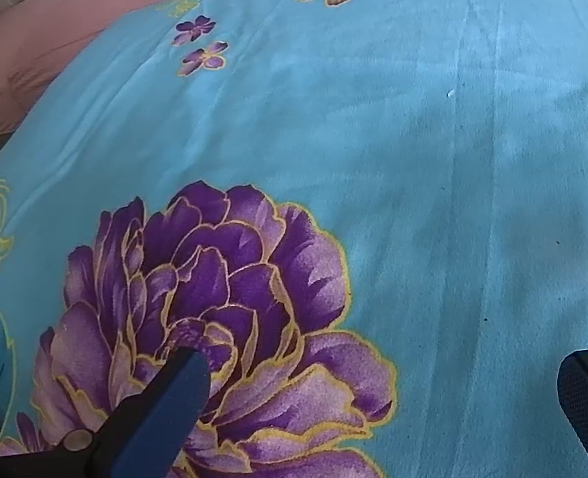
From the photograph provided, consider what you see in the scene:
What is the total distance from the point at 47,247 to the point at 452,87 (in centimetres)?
25.4

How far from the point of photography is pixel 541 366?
4.81 inches

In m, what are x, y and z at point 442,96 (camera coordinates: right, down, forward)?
(0.081, -0.081, 0.214)

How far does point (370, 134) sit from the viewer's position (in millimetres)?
209

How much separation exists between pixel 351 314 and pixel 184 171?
127 mm

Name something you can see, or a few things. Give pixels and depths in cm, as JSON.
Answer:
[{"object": "blue floral cloth", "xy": [476, 191], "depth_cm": 17.2}]

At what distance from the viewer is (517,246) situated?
0.151 metres

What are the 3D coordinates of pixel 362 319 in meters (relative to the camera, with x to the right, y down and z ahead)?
(0.025, 0.030, 0.153)

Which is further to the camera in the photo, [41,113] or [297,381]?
[41,113]

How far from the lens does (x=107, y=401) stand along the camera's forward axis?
161 millimetres

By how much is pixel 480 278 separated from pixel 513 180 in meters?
0.055

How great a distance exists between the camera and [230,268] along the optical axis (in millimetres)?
181

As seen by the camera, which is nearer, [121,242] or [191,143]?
[121,242]

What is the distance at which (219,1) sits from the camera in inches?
14.05

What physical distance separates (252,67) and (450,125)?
0.145 metres

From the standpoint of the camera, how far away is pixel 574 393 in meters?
0.084

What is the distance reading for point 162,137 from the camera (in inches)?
9.90

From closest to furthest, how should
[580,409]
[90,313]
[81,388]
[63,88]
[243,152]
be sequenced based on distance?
[580,409], [81,388], [90,313], [243,152], [63,88]
